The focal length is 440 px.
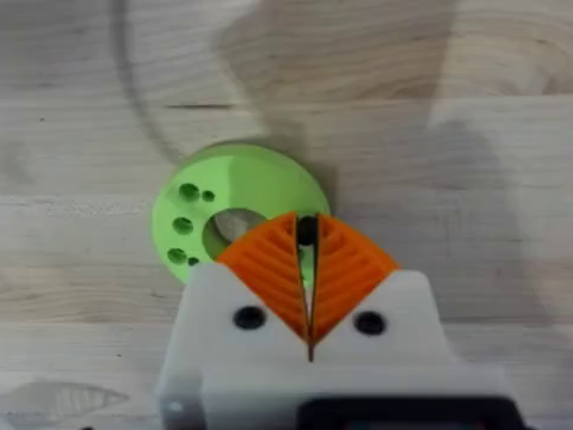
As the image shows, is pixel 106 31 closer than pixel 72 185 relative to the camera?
Yes

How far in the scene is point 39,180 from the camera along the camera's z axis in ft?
0.749

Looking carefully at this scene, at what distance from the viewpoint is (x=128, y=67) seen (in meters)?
0.196

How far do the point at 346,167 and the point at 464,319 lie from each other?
0.123 m

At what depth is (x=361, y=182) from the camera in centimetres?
21.6

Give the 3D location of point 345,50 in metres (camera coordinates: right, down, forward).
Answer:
(0.025, -0.070, 0.185)

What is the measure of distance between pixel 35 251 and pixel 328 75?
0.191 metres

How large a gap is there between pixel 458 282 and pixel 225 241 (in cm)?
13.2

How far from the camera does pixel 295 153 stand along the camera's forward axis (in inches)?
8.31

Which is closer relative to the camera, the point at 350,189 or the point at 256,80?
the point at 256,80

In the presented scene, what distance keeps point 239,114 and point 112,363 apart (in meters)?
0.197

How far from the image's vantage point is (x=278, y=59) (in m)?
0.189

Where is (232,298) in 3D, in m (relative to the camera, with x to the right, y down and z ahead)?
(-0.018, 0.028, 0.149)

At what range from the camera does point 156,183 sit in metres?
0.224

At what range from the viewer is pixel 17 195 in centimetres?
23.4

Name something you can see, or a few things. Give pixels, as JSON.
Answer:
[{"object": "small black screw", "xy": [303, 227]}]

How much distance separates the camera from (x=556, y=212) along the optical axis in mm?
217

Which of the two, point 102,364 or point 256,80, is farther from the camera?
point 102,364
